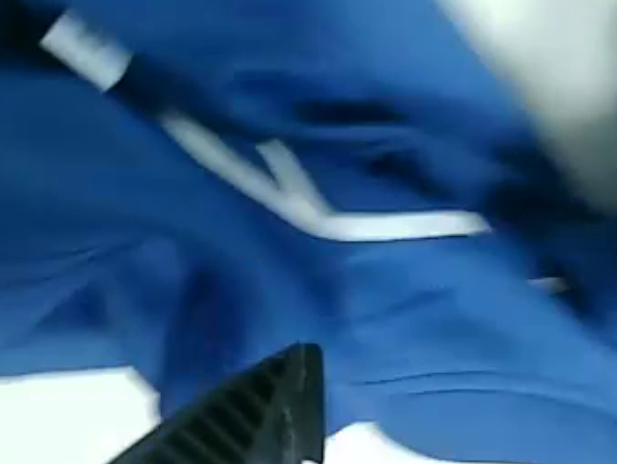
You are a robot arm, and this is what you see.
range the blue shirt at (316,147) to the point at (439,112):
0.03 metres
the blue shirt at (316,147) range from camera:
0.17 metres
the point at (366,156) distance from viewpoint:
0.18 metres
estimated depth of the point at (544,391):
0.18 metres
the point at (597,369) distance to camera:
0.18 metres
